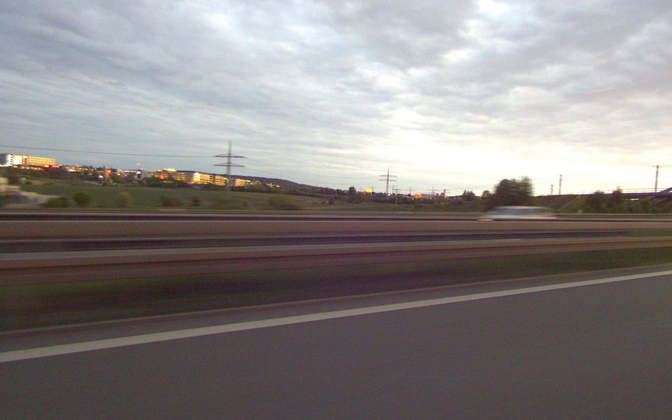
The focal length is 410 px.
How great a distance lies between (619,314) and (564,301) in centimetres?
88

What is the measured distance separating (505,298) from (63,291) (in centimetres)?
697

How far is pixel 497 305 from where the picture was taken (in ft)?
20.8

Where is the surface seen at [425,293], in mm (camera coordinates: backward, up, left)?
(-7200, -1426, -1589)

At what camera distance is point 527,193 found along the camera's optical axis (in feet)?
230

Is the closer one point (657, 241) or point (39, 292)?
point (39, 292)

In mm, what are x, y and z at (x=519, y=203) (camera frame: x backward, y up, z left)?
(-70130, 1146, -32221)

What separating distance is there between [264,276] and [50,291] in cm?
306

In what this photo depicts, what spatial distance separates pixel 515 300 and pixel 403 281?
6.58 ft

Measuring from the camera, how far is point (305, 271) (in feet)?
23.5

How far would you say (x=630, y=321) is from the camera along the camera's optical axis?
5511 mm

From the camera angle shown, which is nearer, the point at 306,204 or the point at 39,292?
the point at 39,292

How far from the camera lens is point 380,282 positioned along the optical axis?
7.47 metres

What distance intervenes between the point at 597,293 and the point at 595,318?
217cm

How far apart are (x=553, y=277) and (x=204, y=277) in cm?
741

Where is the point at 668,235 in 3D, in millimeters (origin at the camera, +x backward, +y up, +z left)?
(-13208, -840, -11292)

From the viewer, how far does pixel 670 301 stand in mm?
6738

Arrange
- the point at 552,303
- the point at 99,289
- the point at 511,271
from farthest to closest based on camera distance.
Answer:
1. the point at 511,271
2. the point at 552,303
3. the point at 99,289

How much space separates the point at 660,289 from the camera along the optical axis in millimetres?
7786

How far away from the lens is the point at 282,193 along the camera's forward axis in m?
49.1

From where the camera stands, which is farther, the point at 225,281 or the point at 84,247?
the point at 84,247

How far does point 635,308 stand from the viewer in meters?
6.20

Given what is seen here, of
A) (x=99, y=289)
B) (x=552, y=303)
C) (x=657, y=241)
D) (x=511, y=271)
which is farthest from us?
(x=657, y=241)
